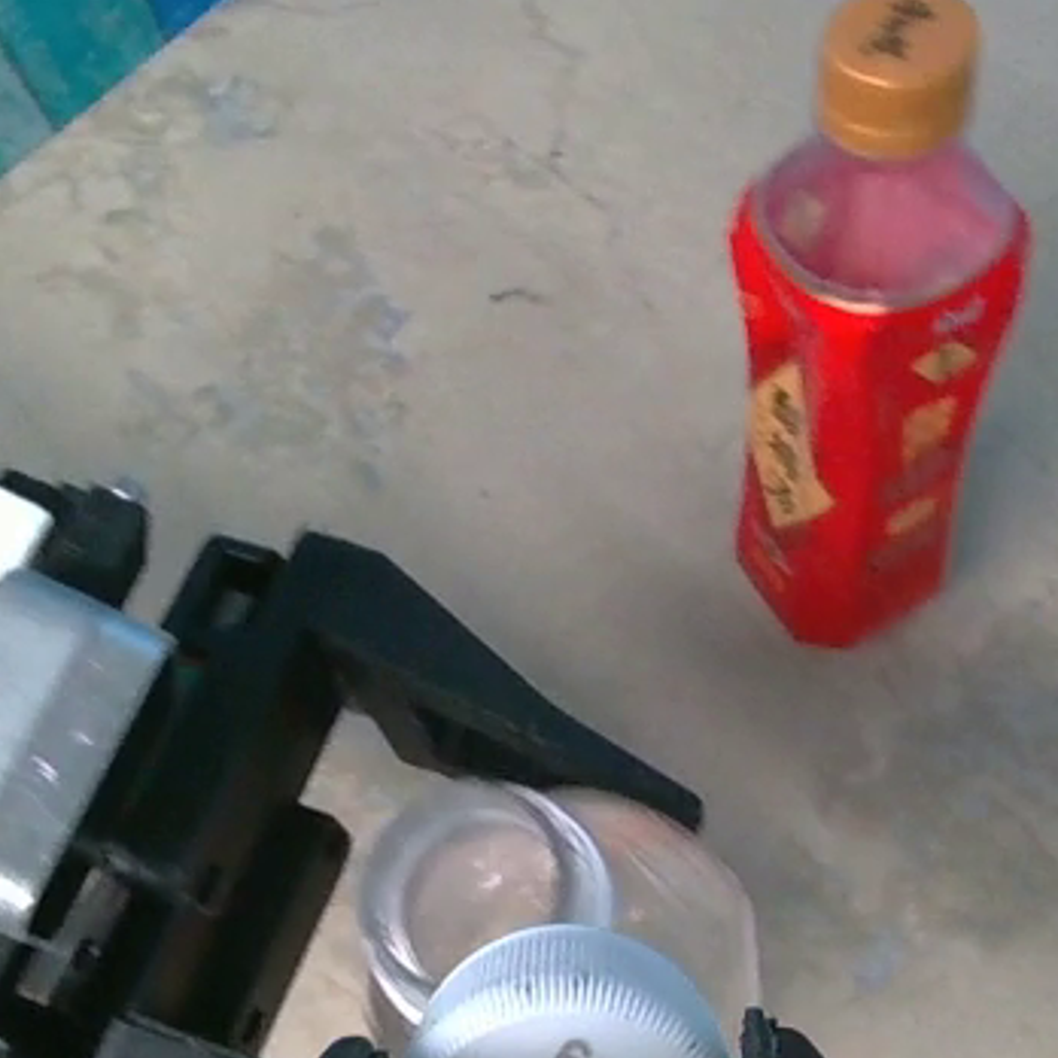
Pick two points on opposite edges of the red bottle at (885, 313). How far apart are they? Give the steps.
Real size ≈ 6.5 cm
Edge pixels: (745, 318), (1012, 310)
Size in the image = √((1012 - 745)² + (318 - 310)²) = 267 px
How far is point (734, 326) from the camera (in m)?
0.47
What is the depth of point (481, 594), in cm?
44.3
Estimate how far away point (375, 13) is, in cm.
57.7
